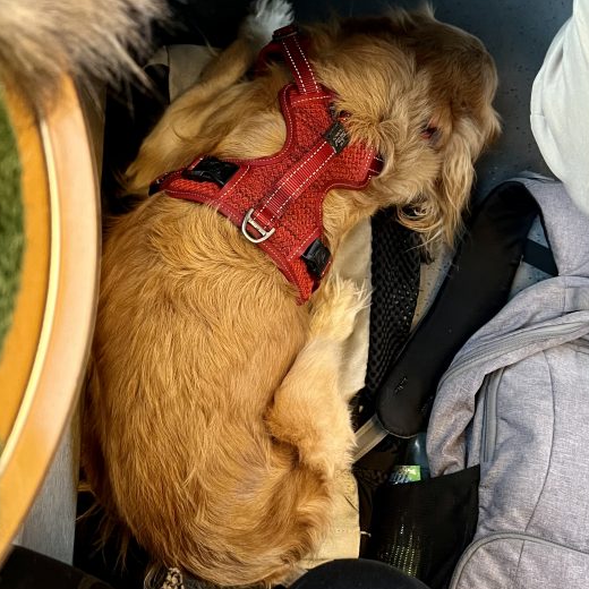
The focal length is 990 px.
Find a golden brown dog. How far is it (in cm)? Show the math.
Position in the image: (228, 313)
Edges: (154, 554), (386, 15)
Size in the image = √((386 − 154)² + (554 − 15)²) = 587 px
True size ≈ 47.1 cm
Distance = focal length × true size / size in the image = 990 × 47.1 / 587 = 79.4 cm
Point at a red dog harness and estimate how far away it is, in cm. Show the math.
Position in the image: (283, 176)
Edges: (263, 249), (296, 27)
Size in the image = √((296 − 263)² + (249 − 27)²) = 224 px
True size ≈ 18.5 cm
Distance = focal length × true size / size in the image = 990 × 18.5 / 224 = 81.8 cm
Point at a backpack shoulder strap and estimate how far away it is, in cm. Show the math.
Position in the image: (458, 307)
Edges: (360, 450), (525, 186)
Size in the image = √((525 − 360)² + (450 − 186)²) = 311 px
True size ≈ 28.9 cm
Distance = focal length × true size / size in the image = 990 × 28.9 / 311 = 92.0 cm
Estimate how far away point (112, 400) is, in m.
0.773
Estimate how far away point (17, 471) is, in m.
0.460
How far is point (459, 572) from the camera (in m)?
0.823
